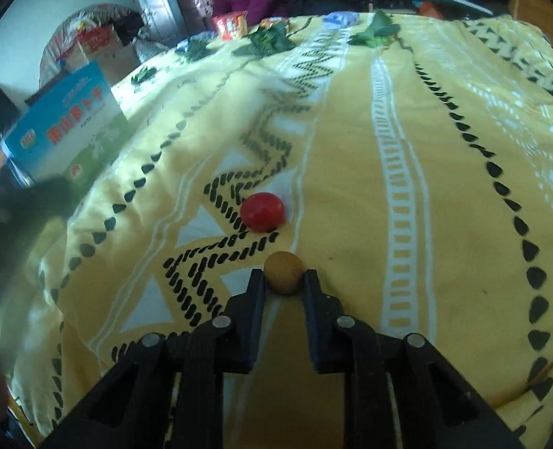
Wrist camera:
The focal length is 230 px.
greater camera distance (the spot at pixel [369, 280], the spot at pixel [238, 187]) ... spot at pixel [238, 187]
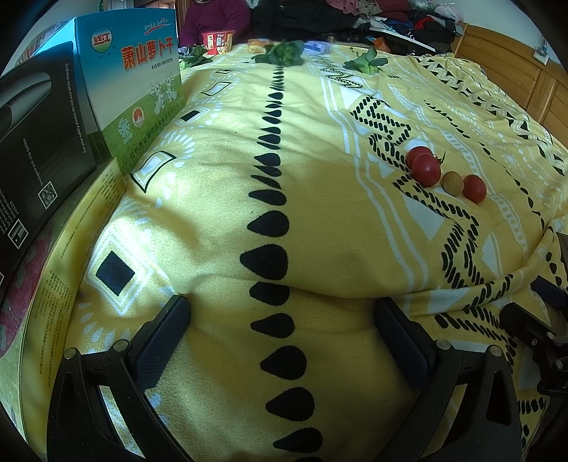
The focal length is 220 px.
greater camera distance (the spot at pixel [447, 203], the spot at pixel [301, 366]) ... spot at pixel [447, 203]
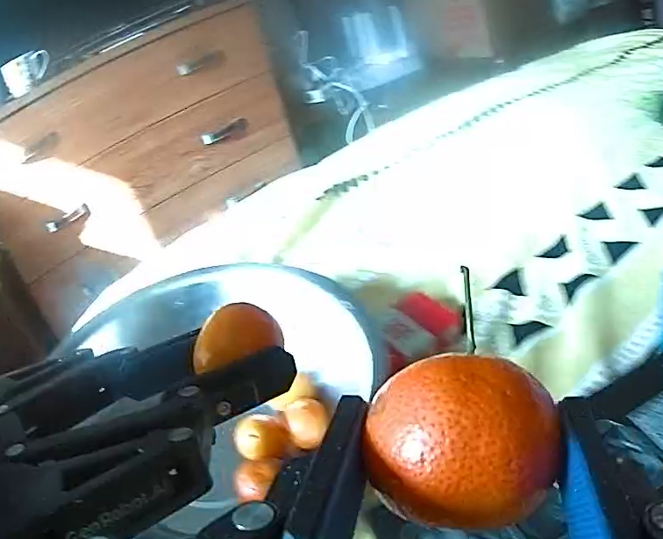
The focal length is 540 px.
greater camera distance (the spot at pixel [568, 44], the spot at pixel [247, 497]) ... spot at pixel [568, 44]
